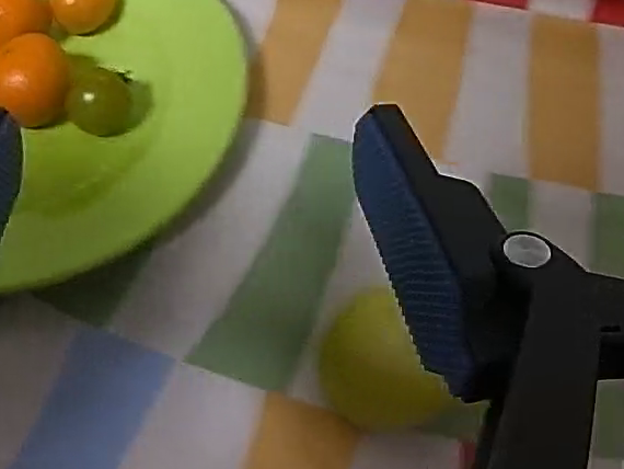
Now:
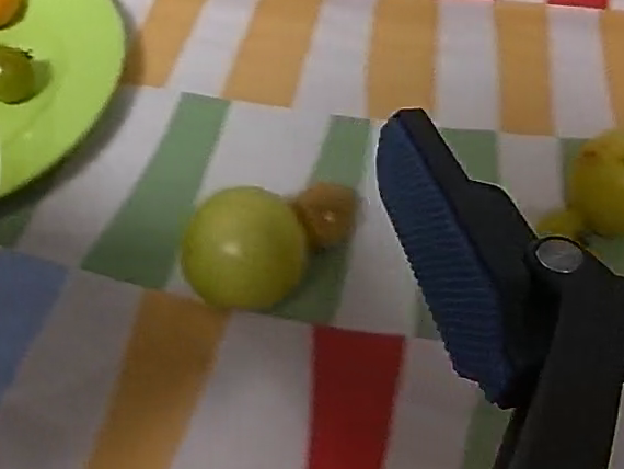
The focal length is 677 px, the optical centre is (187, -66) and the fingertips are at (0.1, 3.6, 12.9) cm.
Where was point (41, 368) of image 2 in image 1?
out of view
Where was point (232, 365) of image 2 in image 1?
out of view
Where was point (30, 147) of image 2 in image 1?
[129, 198]
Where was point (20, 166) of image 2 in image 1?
[116, 222]
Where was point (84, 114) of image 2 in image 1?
[198, 159]
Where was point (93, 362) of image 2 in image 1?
out of view
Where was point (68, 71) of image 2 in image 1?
[174, 100]
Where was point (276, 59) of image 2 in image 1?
[421, 95]
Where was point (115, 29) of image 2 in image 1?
[233, 48]
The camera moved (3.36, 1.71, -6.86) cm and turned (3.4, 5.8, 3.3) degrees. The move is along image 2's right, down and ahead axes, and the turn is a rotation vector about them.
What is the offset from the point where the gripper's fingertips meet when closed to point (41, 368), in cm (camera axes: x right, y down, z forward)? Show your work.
In image 1: out of view, so can't triangulate
Depth ≈ 21.7 cm
Right of the camera ≈ -5.6 cm
Down from the camera ≈ 16.7 cm
From the fingertips = (right, down, depth) − fingertips = (-5.6, 16.7, 21.7) − (0.1, 3.6, 12.9) = (-5.7, 13.1, 8.8) cm
Would the fingertips close on that exact spot? no
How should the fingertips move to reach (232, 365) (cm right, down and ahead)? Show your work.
In image 1: out of view, so can't triangulate
Depth ≈ 21.5 cm
Right of the camera ≈ 1.7 cm
Down from the camera ≈ 16.0 cm
From the fingertips = (right, down, depth) − fingertips = (1.7, 16.0, 21.5) − (0.1, 3.6, 12.9) = (1.6, 12.4, 8.6) cm
Would the fingertips close on that exact spot? no
